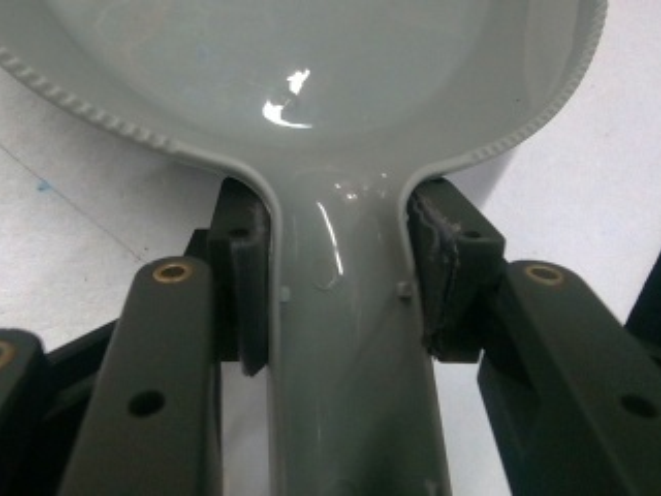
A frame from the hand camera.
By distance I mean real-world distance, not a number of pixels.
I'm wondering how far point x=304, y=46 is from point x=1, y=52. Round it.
roughly 7cm
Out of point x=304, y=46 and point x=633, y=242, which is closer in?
point x=304, y=46
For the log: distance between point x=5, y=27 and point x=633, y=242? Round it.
Best guess: 18cm.
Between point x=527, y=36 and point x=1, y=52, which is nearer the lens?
Point x=1, y=52 is nearer the lens.
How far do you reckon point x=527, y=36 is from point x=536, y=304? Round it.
My estimate is 9cm.
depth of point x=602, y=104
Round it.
Estimated at 16cm.
